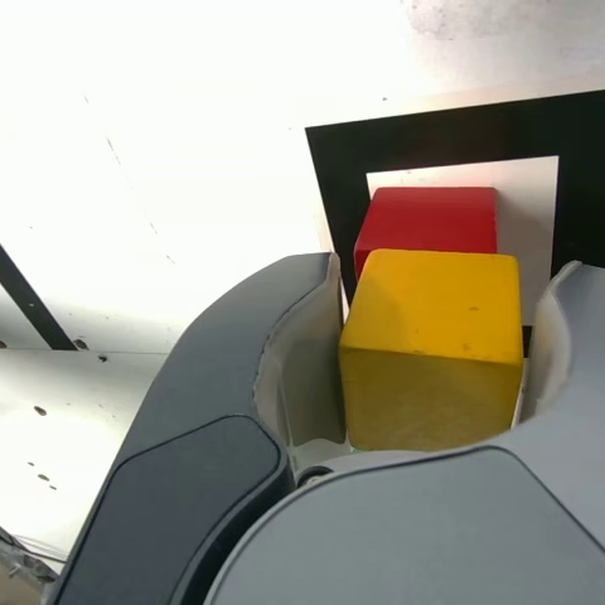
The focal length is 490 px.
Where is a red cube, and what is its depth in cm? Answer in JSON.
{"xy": [440, 219], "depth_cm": 14.9}
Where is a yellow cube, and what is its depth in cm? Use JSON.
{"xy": [431, 339], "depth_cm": 10.5}
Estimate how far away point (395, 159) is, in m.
0.16
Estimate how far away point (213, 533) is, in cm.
6.1
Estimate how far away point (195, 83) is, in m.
0.16
